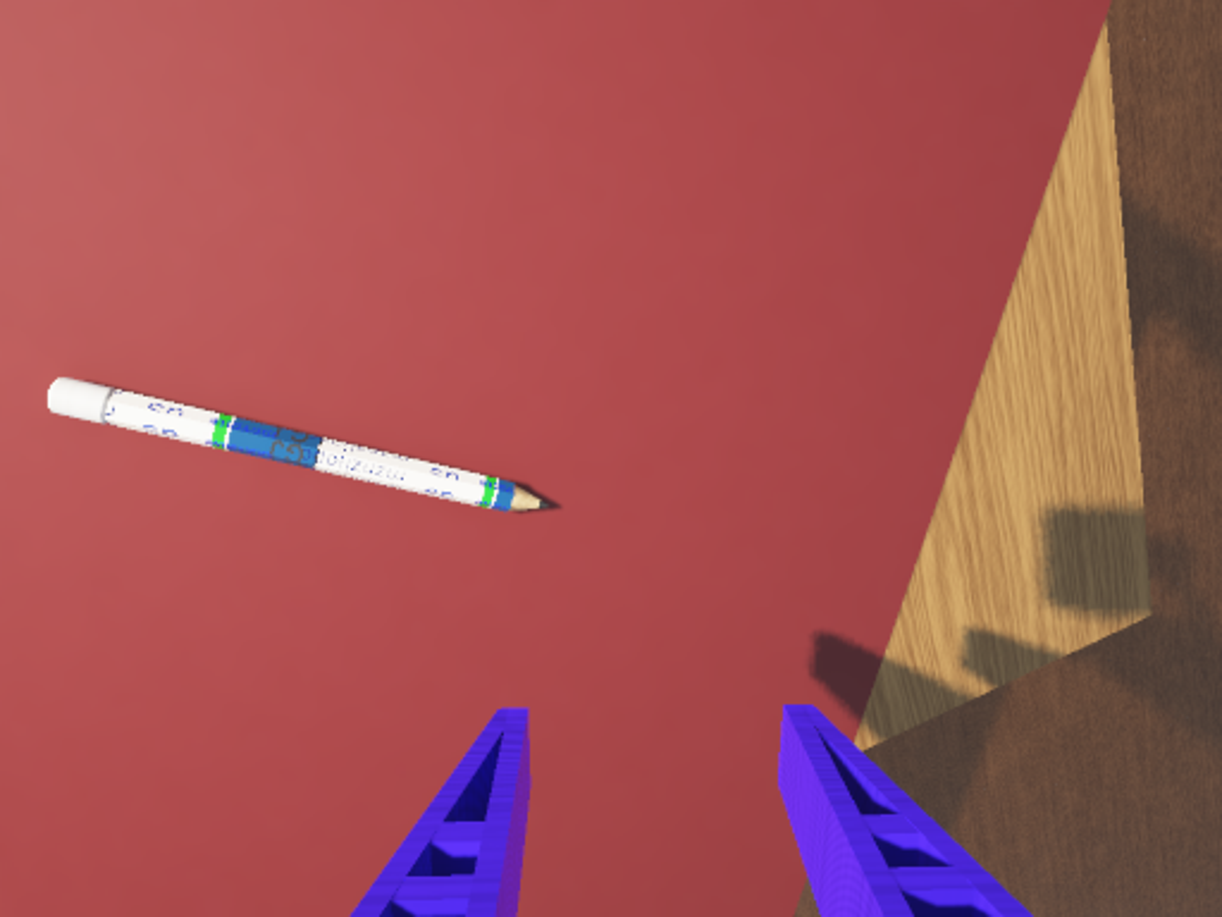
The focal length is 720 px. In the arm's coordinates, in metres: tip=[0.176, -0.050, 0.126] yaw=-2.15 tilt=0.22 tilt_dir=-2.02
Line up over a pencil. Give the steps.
Pencil: at (282, 445)
Going straight down, the gripper lands at: (546, 524)
Offset right in the picture ≈ -0.072 m
Offset up in the picture ≈ 0.032 m
Picture right, in the arm's axes = (cos(yaw), sin(yaw)) = (cos(-2.15), sin(-2.15)) = (-0.547, -0.837)
Picture up, in the arm's axes = (-sin(yaw), cos(yaw)) = (0.837, -0.547)
Move = offset right · picture right + offset up · picture up = -0.072 · (-0.547, -0.837) + 0.032 · (0.837, -0.547) = (0.066, 0.043) m
Target = tip + move = (0.176, -0.050) + (0.066, 0.043) = (0.242, -0.007) m
Length of the move = √(0.066² + 0.043²) = 0.079 m
Lined up already (within 0.02 m)? 0.079 ≥ 0.02, so no
